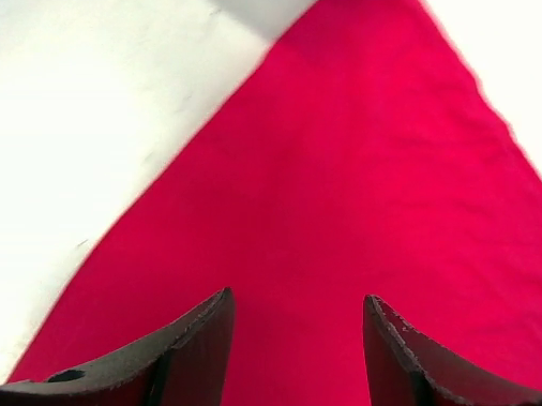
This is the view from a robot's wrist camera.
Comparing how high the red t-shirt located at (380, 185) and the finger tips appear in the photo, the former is higher.
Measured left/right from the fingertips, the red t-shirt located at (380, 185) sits 55 mm to the right.
